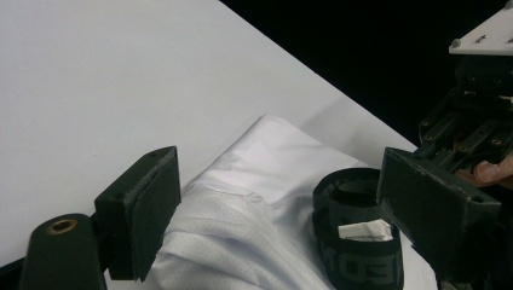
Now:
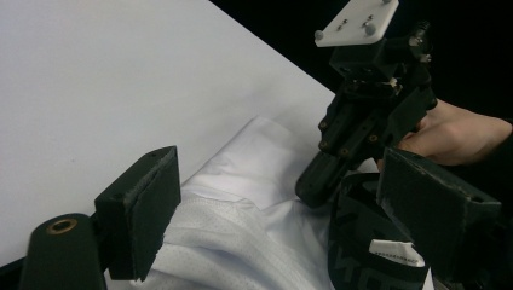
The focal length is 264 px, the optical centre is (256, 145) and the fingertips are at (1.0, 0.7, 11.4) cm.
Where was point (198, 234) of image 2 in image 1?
[211, 223]
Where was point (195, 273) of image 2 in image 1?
[208, 259]
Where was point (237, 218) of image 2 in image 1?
[247, 210]
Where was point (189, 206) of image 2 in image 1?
[202, 198]
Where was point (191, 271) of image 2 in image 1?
[205, 256]
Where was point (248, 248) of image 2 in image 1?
[257, 237]
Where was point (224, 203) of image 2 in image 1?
[234, 196]
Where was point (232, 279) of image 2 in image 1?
[242, 265]
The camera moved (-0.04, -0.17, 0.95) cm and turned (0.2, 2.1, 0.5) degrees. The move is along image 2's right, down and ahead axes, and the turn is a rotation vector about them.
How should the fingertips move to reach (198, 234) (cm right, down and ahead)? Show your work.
Same point in image 1: (211, 223)
Lens distortion: small
Without the rotation = (211, 223) rotated by (-0.2, -2.1, -0.5) degrees = (202, 225)
Parallax in y = 225 - 234 = -9 px, too small to triangulate
Depth ~ 14.0 cm
Right of the camera = (x - centre x) * depth / focal length = (198 - 256) * 14.0 / 264 = -3.1 cm
Down from the camera = (y - centre y) * depth / focal length = (234 - 145) * 14.0 / 264 = 4.7 cm
From the fingertips = (right, down, depth) - fingertips = (-3.1, 4.7, 14.0) - (1.0, 0.7, 11.4) = (-4.1, 4.0, 2.6) cm
If I closed now, would that point be between the fingertips? no
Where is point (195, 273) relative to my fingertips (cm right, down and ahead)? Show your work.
Same point in image 1: (208, 259)
Lens distortion: small
Without the rotation = (208, 259) rotated by (-0.2, -2.1, -0.5) degrees = (199, 261)
Parallax in y = 261 - 273 = -12 px
Pixels from centre = 261 - 145 = 116 px
Depth = (focal length * move down - pixels from centre * move ahead) / parallax = (264 * (-0.17) - 116 * 0.95) / (-12) = (-44.88 - 110.2) / (-12) = -155.08 / (-12) = 12.9 cm
Right of the camera = (x - centre x) * depth / focal length = (195 - 256) * 12.9 / 264 = -3.0 cm
Down from the camera = (y - centre y) * depth / focal length = (273 - 145) * 12.9 / 264 = 6.3 cm
From the fingertips = (right, down, depth) - fingertips = (-3.0, 6.3, 12.9) - (1.0, 0.7, 11.4) = (-4.0, 5.6, 1.5) cm
If I closed now, would that point be between the fingertips? no
